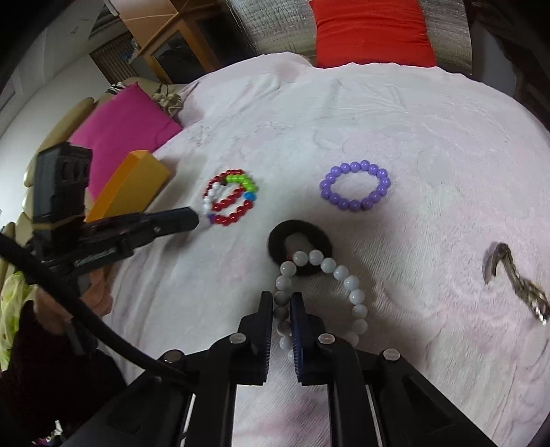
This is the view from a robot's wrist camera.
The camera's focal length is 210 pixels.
Operator: Now find how far the point at x=221, y=365 is from the point at x=229, y=273.
A: 3.3 centimetres
B: 7.7 centimetres
C: 5.0 centimetres
D: 11.8 centimetres
Robot: D
Operator: Which is farther away in this picture, the point at x=254, y=339 or the point at x=273, y=184?
A: the point at x=254, y=339
B: the point at x=273, y=184
Robot: B
Operator: Is it the point at x=212, y=178 or the point at x=260, y=99 that's farther from the camera?
A: the point at x=212, y=178
B: the point at x=260, y=99
Robot: B
Operator: Figure out the depth difference between the point at x=229, y=273 and the closer point at x=221, y=365
A: 22.8 centimetres
B: 11.5 centimetres
Robot: B
Operator: Estimate the distance between the camera and the point at x=134, y=240.
A: 13.8 centimetres
B: 23.4 centimetres
Robot: A
Operator: The point at x=212, y=178 to the point at x=273, y=184, how far?
A: 5.1 centimetres
B: 1.6 centimetres
C: 2.9 centimetres
D: 9.0 centimetres
Robot: D
